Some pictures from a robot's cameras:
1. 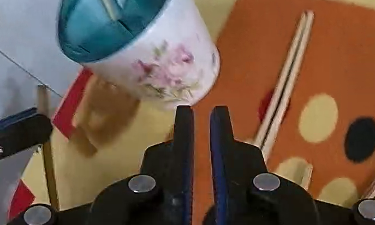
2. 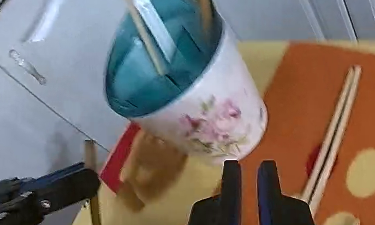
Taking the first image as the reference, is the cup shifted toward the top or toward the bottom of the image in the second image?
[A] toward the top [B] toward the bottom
B

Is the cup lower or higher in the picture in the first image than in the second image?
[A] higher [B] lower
A

